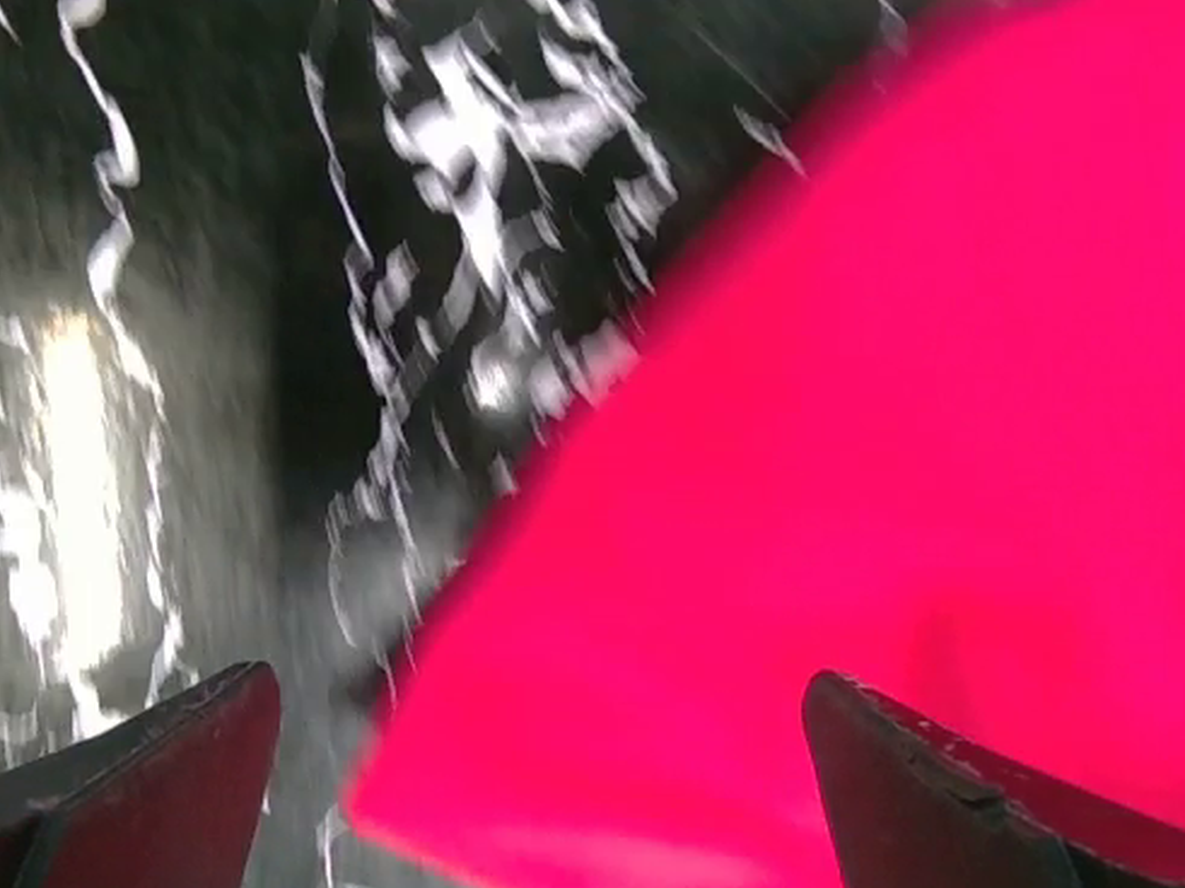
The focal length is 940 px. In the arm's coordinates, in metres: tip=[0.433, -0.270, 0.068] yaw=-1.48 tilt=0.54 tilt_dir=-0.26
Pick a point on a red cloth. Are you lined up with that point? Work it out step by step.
Red cloth: pixel (961, 440)
Spot straight below the gripper: (502, 604)
Error right in the picture ≈ 0.087 m
Error up in the picture ≈ 0.033 m
Picture right, in the arm's axes = (cos(yaw), sin(yaw)) = (cos(-1.48), sin(-1.48)) = (0.091, -0.996)
Picture up, in the arm's axes = (-sin(yaw), cos(yaw)) = (0.996, 0.091)
Move = error right · picture right + error up · picture up = 0.087 · (0.091, -0.996) + 0.033 · (0.996, 0.091) = (0.041, -0.084) m
Target = tip + move = (0.433, -0.270) + (0.041, -0.084) = (0.474, -0.354) m
Distance to move = √(0.041² + (-0.084)²) = 0.093 m
Lined up (within 0.02 m)? 0.093 ≥ 0.02, so no
